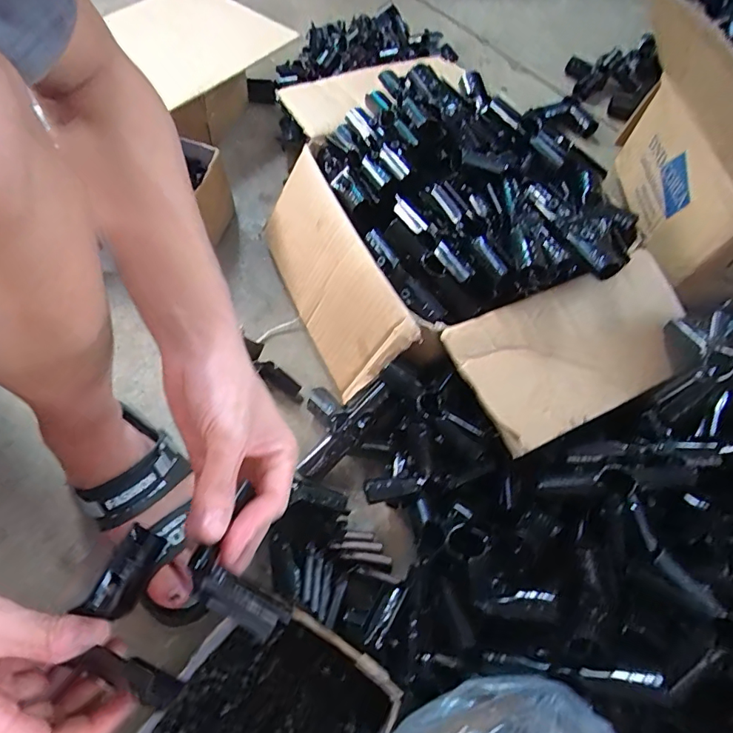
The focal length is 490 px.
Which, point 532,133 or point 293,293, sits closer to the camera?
point 532,133

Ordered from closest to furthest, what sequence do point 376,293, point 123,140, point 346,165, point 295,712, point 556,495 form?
point 123,140, point 295,712, point 556,495, point 376,293, point 346,165

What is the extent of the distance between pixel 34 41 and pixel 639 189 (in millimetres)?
725

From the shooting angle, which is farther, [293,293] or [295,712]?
[293,293]

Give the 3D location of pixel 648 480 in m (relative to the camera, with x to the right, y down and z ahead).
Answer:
(0.246, 0.100, 0.424)

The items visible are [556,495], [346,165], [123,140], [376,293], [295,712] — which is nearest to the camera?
[123,140]

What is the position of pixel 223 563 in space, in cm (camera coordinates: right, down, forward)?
(-8.1, 11.2, 27.4)

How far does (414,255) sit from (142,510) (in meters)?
0.357

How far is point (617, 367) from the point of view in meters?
0.486

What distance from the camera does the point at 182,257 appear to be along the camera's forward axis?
1.086ft

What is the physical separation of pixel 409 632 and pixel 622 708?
16.6cm

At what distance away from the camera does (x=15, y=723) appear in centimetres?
23.7

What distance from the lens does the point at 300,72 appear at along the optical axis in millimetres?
883

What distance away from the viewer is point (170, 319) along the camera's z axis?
0.324m

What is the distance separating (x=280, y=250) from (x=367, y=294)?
0.648 ft

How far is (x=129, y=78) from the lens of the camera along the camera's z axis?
1.103ft

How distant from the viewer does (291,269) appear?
25.11 inches

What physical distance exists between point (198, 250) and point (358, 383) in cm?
24.0

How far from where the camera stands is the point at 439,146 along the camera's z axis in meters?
0.544

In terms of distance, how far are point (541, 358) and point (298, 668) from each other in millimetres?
350

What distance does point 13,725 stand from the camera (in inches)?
9.27

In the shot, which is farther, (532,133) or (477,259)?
(532,133)

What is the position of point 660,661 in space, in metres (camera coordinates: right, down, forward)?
(0.219, 0.220, 0.362)
